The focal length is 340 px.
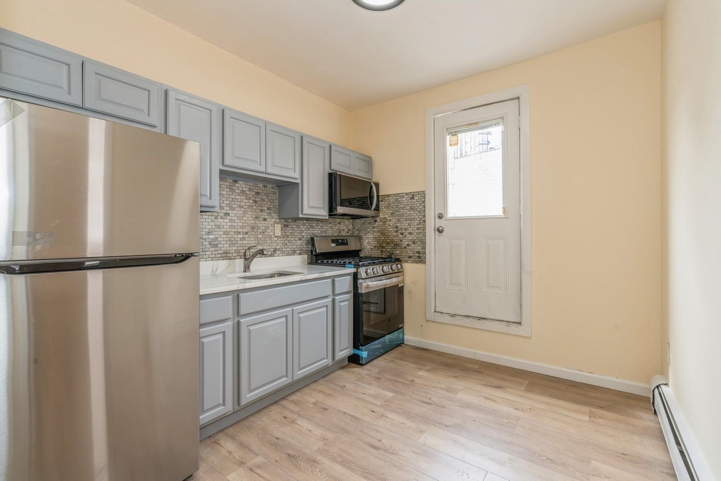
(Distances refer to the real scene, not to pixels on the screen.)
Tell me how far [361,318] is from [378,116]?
7.32ft

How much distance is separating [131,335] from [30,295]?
358 mm

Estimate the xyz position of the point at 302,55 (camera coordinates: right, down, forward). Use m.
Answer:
(-0.47, -1.50, 2.74)

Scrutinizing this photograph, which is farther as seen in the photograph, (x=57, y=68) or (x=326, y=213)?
(x=326, y=213)

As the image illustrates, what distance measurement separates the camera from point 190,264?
62.1 inches

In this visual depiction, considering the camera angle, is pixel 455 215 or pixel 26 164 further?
pixel 455 215

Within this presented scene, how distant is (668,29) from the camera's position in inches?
82.6

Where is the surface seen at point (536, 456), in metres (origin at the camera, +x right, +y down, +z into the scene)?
(0.91, 1.11, 1.73)

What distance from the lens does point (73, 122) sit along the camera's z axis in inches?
47.9

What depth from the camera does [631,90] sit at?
2.41m

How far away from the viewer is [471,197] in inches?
124

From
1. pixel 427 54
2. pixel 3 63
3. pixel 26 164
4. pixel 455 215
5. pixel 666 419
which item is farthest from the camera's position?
pixel 455 215

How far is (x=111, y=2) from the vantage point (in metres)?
2.03

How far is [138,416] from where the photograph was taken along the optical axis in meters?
1.39

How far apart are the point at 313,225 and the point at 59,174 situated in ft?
7.78

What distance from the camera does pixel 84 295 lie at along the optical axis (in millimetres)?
1247

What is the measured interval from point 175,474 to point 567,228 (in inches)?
116

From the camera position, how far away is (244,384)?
6.70 feet

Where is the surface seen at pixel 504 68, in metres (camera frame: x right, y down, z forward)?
(1.25, -1.50, 2.94)

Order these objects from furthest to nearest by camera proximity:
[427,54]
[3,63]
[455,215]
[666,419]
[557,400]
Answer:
[455,215] → [427,54] → [557,400] → [666,419] → [3,63]

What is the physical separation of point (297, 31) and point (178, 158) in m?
1.48

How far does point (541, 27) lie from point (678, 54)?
2.87 ft
